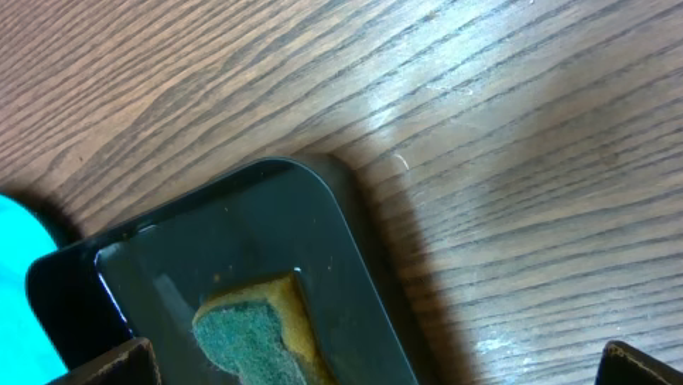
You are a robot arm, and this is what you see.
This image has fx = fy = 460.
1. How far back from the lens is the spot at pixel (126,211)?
270 millimetres.
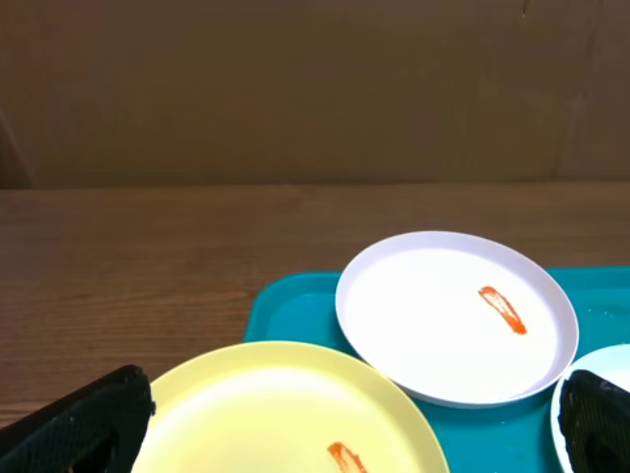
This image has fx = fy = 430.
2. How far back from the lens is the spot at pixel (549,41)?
511 millimetres.
